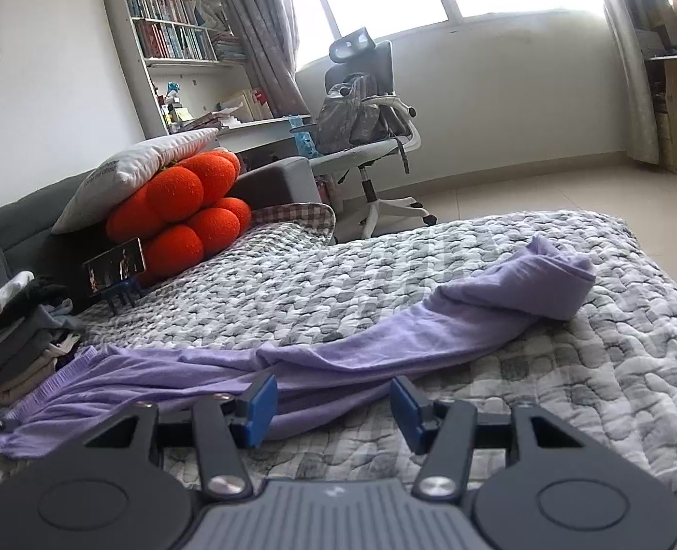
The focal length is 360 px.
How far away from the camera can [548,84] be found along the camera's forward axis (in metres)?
1.713

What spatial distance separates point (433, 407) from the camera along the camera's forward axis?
9.1cm

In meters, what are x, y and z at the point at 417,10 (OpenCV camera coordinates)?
(0.508, -1.694, 1.800)

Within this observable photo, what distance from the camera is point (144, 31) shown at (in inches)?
50.22

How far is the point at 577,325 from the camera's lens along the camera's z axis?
0.189 m

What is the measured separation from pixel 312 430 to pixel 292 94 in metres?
2.272

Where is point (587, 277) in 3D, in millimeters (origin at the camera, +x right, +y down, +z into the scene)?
(150, -1, 179)

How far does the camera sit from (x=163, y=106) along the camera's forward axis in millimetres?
1420

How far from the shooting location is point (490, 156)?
204.8 centimetres

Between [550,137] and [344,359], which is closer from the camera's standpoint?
[344,359]

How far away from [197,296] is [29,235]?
2.356 ft

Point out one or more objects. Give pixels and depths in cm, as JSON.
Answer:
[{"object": "white pillow", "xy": [137, 168], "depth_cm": 67.8}, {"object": "stand", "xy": [122, 295], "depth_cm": 69.5}, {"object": "office chair", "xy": [356, 153], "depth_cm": 149.4}]

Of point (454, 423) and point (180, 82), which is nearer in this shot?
point (454, 423)

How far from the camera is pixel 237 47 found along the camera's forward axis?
6.431ft

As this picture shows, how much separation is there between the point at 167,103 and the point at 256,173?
0.956 m

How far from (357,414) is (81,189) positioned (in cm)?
86.3

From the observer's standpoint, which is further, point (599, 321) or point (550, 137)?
point (550, 137)

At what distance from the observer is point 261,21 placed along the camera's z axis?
1.844 meters
